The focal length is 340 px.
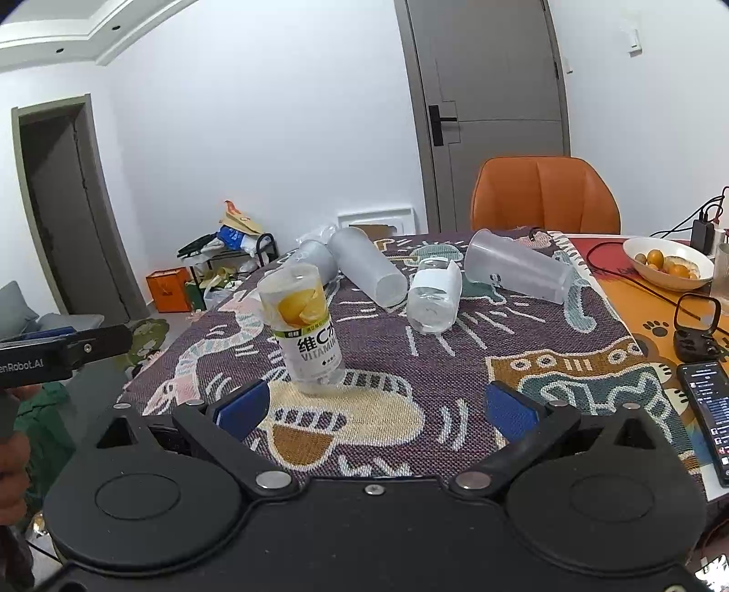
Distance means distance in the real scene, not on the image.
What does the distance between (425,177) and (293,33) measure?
46.04 inches

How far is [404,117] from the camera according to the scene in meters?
1.633

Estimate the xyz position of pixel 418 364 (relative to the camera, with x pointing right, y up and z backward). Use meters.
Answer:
(0.048, -0.069, -0.357)

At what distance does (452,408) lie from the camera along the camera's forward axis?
11.45 inches

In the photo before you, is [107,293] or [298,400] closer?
[298,400]

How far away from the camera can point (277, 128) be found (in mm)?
1762

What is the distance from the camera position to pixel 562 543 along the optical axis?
0.114 feet

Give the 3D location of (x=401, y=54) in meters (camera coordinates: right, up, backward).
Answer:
(0.150, 1.300, -1.461)

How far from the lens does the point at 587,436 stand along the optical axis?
0.072 metres

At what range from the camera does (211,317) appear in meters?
0.537

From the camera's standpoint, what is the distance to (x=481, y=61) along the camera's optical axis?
1400mm

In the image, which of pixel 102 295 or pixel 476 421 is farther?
pixel 102 295

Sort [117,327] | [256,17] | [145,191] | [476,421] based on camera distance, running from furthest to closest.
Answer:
[145,191]
[256,17]
[476,421]
[117,327]

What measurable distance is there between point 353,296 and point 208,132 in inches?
77.13

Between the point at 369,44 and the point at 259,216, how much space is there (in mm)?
1248

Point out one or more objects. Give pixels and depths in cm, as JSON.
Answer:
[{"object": "cup", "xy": [306, 328], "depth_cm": 30.0}]

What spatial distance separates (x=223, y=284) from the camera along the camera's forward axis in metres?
1.881

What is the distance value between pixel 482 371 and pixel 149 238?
8.963 ft
